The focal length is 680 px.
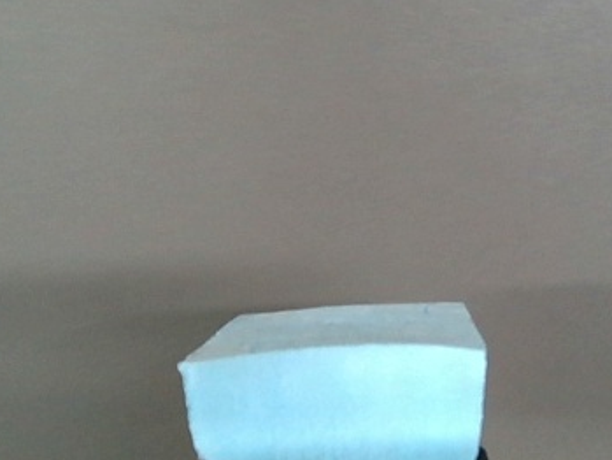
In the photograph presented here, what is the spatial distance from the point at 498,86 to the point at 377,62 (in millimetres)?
55

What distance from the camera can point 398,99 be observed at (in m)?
0.30

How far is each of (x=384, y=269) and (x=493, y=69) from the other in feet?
0.34

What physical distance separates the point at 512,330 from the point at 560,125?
0.325 ft

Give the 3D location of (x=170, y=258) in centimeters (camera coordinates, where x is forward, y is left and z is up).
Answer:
(32.6, 6.2, -1.4)

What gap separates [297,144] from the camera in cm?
31.2

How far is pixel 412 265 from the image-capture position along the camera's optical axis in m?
0.32

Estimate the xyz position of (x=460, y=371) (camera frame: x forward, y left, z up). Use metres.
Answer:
(0.134, -0.031, -0.029)

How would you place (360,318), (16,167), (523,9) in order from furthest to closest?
(16,167) > (523,9) > (360,318)

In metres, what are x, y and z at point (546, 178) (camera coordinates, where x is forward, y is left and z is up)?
(0.304, -0.111, 0.024)

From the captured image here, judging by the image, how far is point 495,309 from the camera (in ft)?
1.04

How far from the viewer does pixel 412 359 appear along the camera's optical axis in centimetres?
13.6

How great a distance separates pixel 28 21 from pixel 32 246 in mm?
101

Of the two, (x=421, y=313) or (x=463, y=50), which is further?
(x=463, y=50)

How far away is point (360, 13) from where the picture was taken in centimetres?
30.0

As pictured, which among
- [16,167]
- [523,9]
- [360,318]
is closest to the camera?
[360,318]

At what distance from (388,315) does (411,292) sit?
134 mm

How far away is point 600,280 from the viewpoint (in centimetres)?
31.0

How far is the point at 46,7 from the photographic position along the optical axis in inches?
12.25

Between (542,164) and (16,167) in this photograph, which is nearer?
(542,164)

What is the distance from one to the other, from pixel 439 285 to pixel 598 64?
0.12 metres

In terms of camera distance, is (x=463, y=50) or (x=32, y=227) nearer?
(x=463, y=50)

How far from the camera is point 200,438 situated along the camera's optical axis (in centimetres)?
14.3
